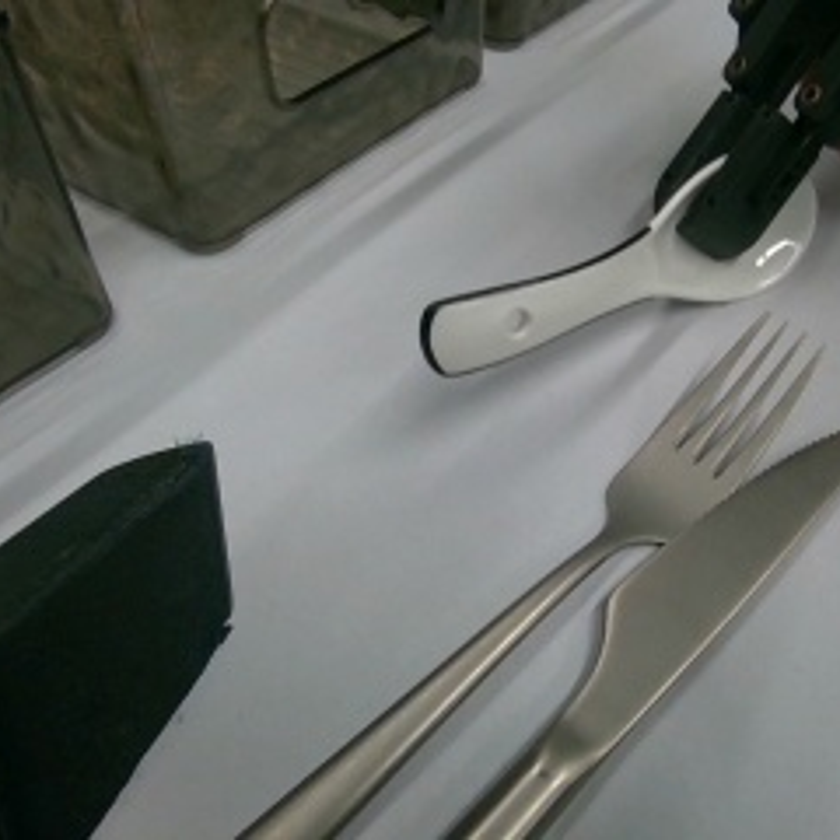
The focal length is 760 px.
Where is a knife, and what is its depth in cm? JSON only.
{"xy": [673, 603], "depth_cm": 15.7}
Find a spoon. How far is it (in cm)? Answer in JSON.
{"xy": [488, 323], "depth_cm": 18.4}
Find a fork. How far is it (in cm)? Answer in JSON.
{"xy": [694, 460], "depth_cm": 18.4}
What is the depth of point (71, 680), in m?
0.06
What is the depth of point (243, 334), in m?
0.20
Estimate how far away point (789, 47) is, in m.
0.21
